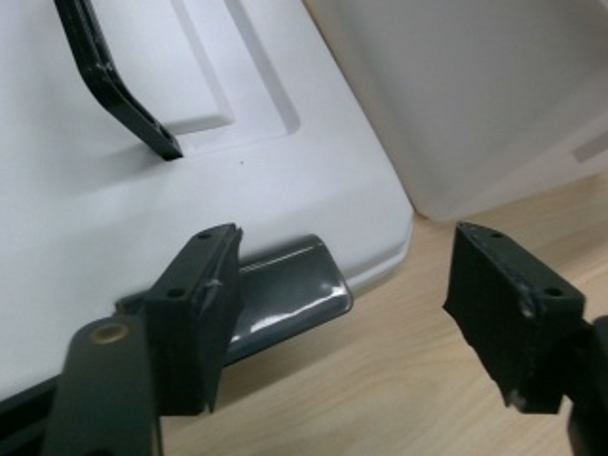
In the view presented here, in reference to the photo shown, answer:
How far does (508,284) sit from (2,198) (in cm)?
15.2

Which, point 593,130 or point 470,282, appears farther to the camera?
point 593,130

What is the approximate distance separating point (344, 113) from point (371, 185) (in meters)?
0.040

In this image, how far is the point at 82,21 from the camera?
0.359 feet

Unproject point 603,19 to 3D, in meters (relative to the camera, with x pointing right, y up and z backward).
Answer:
(0.076, 0.053, -0.104)

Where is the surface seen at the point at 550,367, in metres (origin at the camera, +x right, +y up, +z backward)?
(0.043, -0.024, -0.071)

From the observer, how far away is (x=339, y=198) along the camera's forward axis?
0.177 m

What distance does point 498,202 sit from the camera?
0.702ft

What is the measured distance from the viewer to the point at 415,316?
18.4 centimetres

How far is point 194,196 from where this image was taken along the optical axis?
15.7 centimetres

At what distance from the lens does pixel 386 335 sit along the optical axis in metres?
0.176

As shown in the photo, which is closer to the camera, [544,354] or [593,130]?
[544,354]

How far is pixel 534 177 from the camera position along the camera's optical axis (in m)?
0.186

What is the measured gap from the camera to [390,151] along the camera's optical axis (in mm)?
205

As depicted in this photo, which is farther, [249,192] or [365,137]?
[365,137]

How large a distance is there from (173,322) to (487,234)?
0.070 meters

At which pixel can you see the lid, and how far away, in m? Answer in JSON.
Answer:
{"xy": [46, 219], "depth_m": 0.138}
